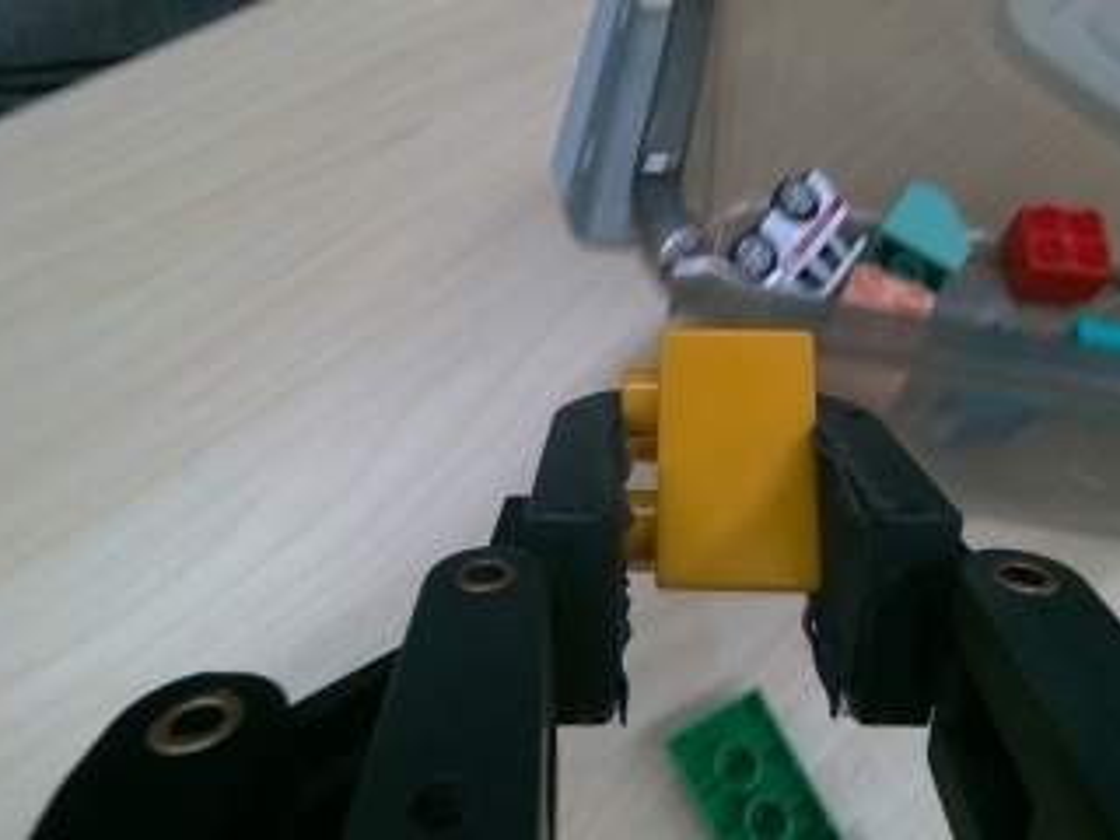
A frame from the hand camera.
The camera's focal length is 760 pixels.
Looking at the picture, is the small yellow plastic brick at (740, 498) down or up from the small white toy car? Just say which.

down

If the robot picked up the small white toy car and carried it to the small yellow plastic brick at (740, 498), would that object end up farther from the camera or closer to it than where it started?

closer

Fingers open to 3 cm. Is the small yellow plastic brick at (740, 498) narrow enough for them? Reply YES or NO.

YES.

